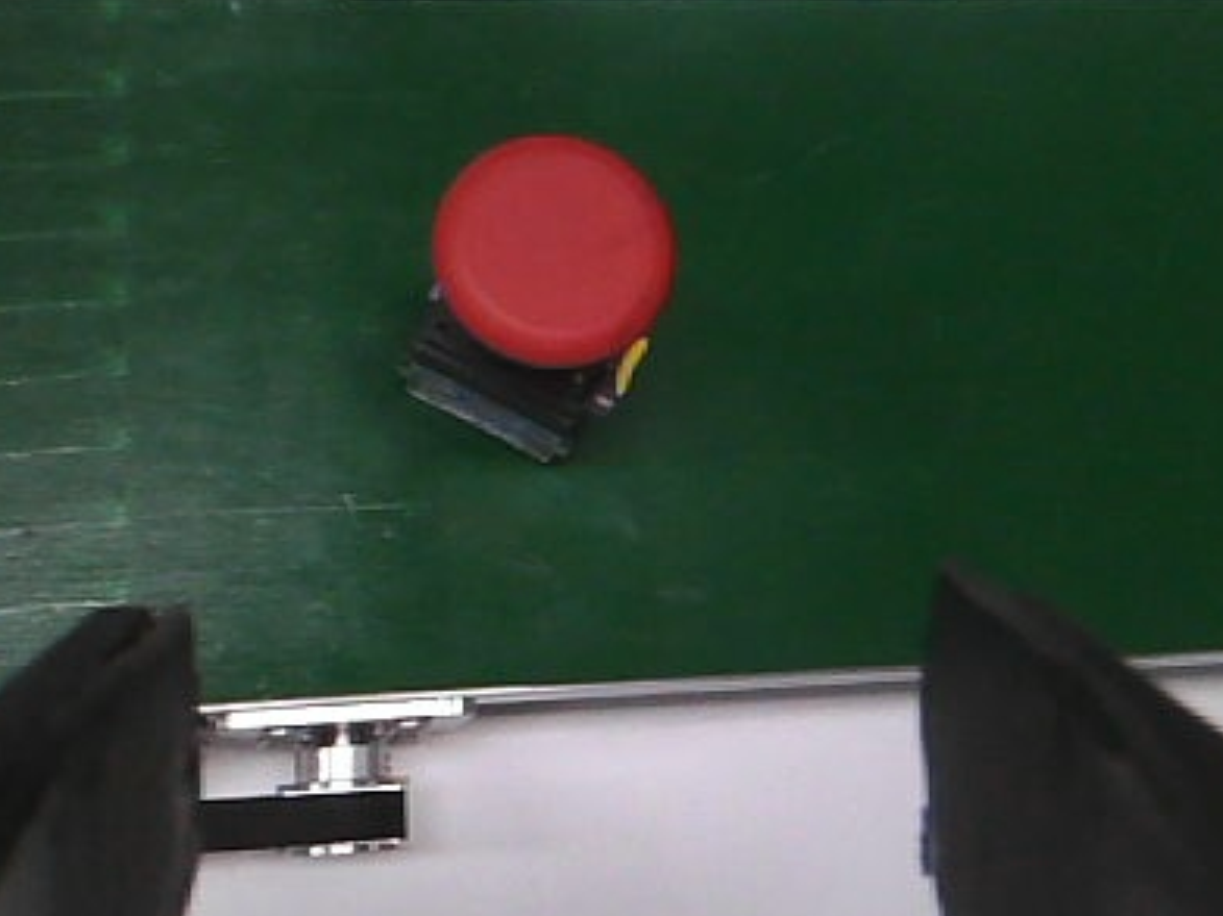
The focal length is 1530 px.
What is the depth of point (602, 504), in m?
0.306
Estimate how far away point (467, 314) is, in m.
0.243
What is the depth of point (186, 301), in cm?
30.7
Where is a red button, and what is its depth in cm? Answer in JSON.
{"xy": [552, 236], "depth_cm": 24.5}
